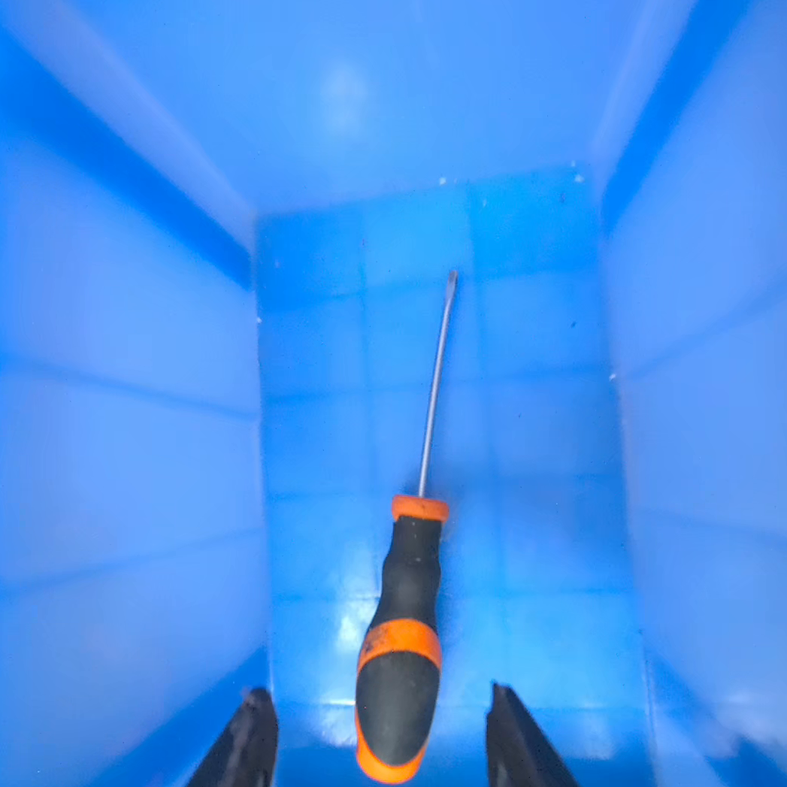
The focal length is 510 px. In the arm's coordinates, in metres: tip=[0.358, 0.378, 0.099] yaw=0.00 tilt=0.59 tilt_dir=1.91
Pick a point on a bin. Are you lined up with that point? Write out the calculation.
Bin: at (750, 580)
Spot straight below the gripper: (419, 615)
Offset right in the picture: about 0.070 m
Offset up in the picture: about 0.021 m
Picture right, in the arm's axes = (cos(yaw), sin(yaw)) = (cos(0.00), sin(0.00)) = (1.000, 0.000)
Picture up, in the arm's axes = (-sin(yaw), cos(yaw)) = (0.000, 1.000)
Move = offset right * picture right + offset up * picture up = 0.070 * (1.000, 0.000) + 0.021 * (0.000, 1.000) = (0.070, 0.021) m
Goal = tip + move = (0.358, 0.378) + (0.070, 0.021) = (0.428, 0.399) m
Length of the move = sqrt(0.070^2 + 0.021^2) = 0.073 m
Lined up (within 0.02 m)? 0.073 >= 0.02, so no
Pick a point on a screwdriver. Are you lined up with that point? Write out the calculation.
Screwdriver: at (400, 661)
Spot straight below the gripper: (419, 615)
Offset right in the picture: about -0.005 m
Offset up in the picture: about -0.012 m
Picture right, in the arm's axes = (cos(yaw), sin(yaw)) = (cos(0.00), sin(0.00)) = (1.000, 0.000)
Picture up, in the arm's axes = (-sin(yaw), cos(yaw)) = (0.000, 1.000)
Move = offset right * picture right + offset up * picture up = -0.005 * (1.000, 0.000) + (-0.012) * (0.000, 1.000) = (-0.005, -0.012) m
Goal = tip + move = (0.358, 0.378) + (-0.005, -0.012) = (0.353, 0.366) m
Length of the move = sqrt((-0.005)^2 + (-0.012)^2) = 0.013 m
Lined up (within 0.02 m)? 0.013 < 0.02, so yes
